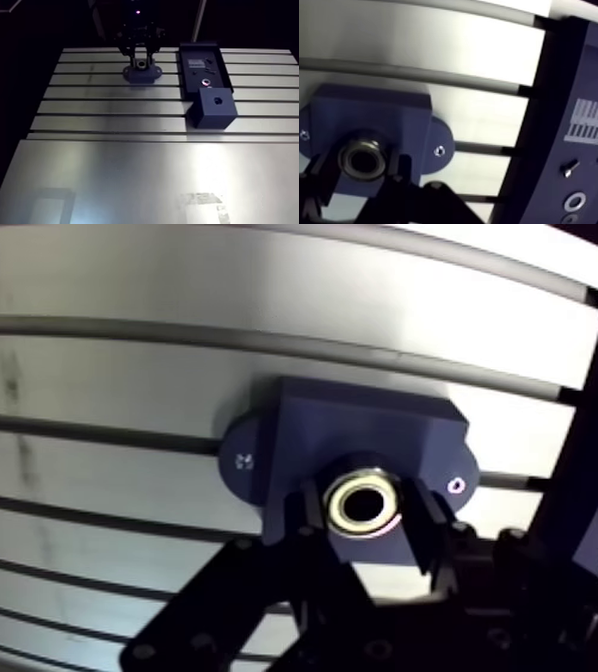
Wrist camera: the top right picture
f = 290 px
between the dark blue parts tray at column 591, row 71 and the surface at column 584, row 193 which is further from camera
The farther one is the surface at column 584, row 193.
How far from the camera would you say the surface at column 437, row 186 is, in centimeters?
Estimated at 12.6 centimeters.
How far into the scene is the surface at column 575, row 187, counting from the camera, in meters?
I'd estimate 0.234 meters.
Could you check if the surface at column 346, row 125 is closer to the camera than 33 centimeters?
yes
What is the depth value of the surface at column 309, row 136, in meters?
It's about 0.182 meters away.
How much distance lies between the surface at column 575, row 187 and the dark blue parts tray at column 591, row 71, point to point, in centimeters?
Just about 10.7 centimeters.
